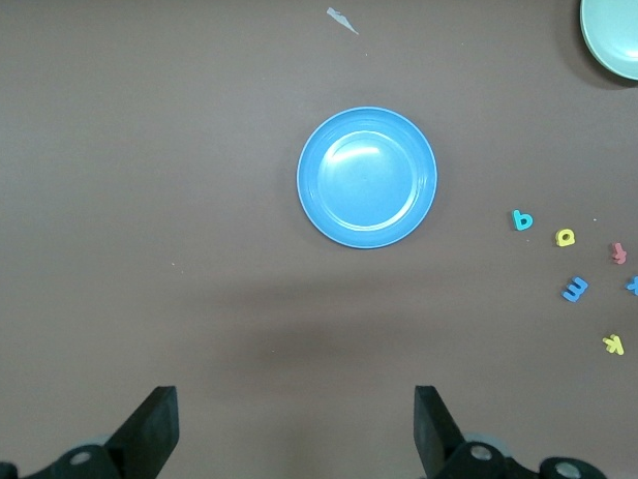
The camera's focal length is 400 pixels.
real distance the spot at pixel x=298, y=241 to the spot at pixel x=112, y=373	0.357 meters
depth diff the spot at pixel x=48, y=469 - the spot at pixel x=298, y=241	-0.492 meters
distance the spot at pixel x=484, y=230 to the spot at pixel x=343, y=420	0.369 meters
